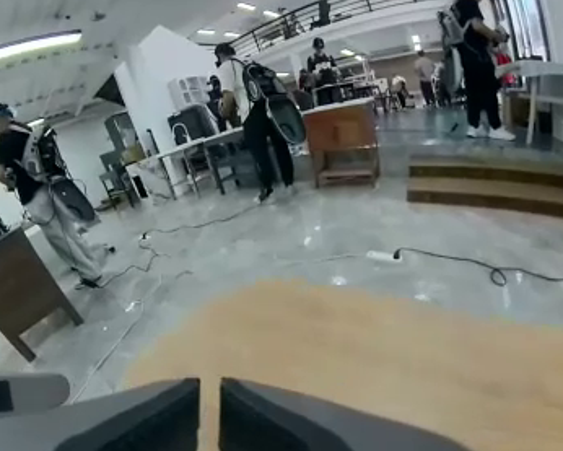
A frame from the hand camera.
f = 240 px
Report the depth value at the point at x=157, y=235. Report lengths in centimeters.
It's about 230.0 cm away.
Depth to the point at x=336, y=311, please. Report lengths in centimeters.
Roughly 44.3 cm.
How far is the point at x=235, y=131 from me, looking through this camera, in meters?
It's about 2.654 m away.
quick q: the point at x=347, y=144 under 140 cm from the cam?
no
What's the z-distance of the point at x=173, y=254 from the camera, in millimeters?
It's roughly 1806 mm from the lens.
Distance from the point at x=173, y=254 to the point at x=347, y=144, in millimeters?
About 1756 mm.
